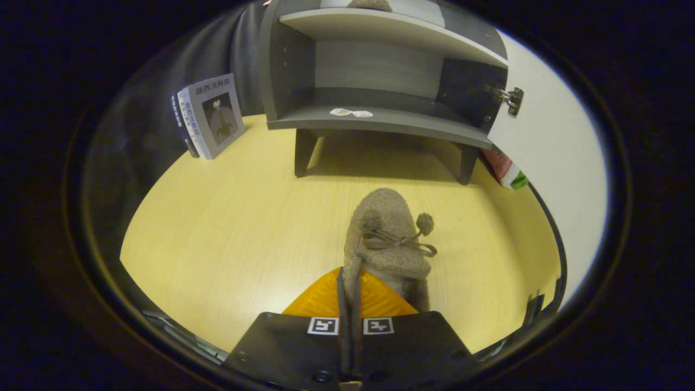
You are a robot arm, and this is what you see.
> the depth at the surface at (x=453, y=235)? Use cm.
I'd estimate 24.4 centimetres.
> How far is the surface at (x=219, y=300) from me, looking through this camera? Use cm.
14.8 centimetres.
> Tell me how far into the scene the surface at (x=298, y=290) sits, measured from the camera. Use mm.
The surface at (x=298, y=290) sits about 180 millimetres away.
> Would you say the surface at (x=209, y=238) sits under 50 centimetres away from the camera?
yes
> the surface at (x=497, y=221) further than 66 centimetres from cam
no
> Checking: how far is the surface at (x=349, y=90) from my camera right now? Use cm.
About 34.2 centimetres from the camera.
